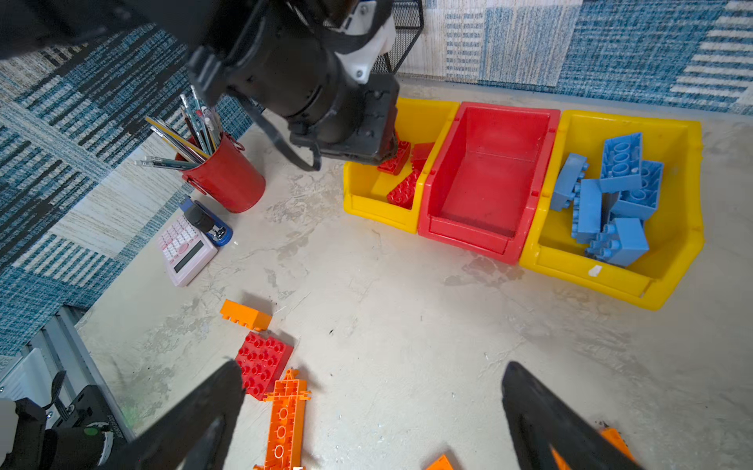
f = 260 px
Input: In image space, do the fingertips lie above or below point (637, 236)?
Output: The fingertips appear below point (637, 236) in the picture.
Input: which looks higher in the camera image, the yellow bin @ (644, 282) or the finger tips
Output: The yellow bin @ (644, 282) is higher in the camera image.
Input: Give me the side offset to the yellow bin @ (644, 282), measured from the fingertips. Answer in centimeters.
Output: Close to 25.4 centimeters to the right.
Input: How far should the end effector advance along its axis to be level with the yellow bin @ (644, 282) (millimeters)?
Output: About 141 millimeters.
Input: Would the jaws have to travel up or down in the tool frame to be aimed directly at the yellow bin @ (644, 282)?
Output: Move down.
